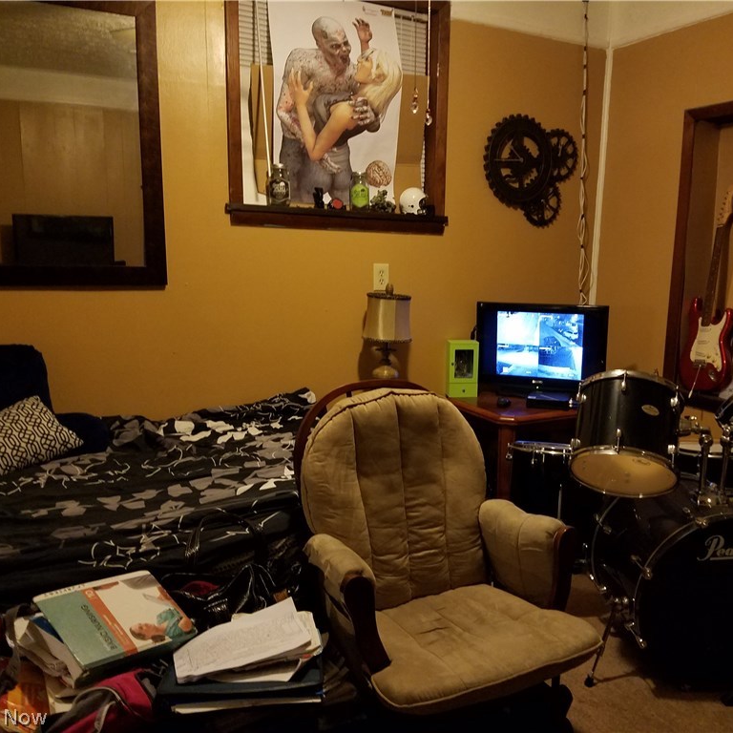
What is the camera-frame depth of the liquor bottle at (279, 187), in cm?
297.7
